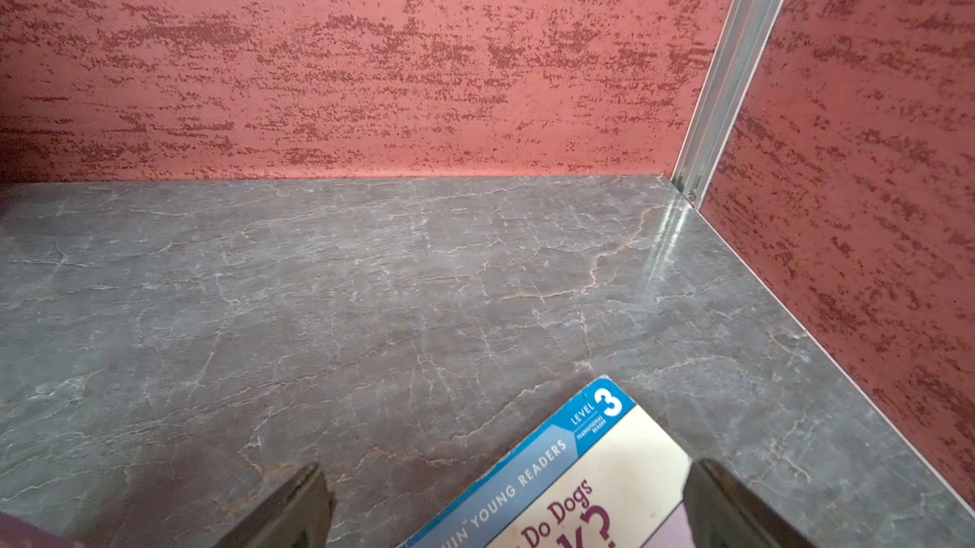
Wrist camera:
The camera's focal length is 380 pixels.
Query: What vertical jog, in the gripper frame, puts the fingertips in line with the book?
Result: 3.3 inches down.
Query: State the lateral offset of the book with respect to the gripper tips.
Result: 1.0 inches to the right.
Query: What forward advance puts the fingertips level with the book?
Result: Around 1.5 inches.
